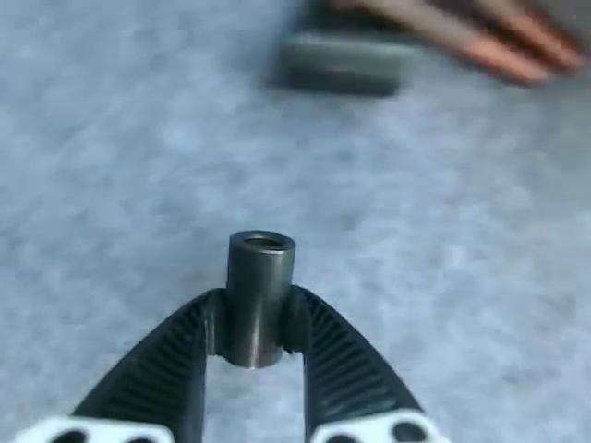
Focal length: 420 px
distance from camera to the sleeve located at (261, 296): 11 cm
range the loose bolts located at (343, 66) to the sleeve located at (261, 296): 7 cm
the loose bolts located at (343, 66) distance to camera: 11 cm
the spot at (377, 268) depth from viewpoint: 14 cm
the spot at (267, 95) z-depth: 13 cm
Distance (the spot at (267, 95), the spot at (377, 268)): 7 cm
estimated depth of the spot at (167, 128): 13 cm
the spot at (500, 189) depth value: 14 cm
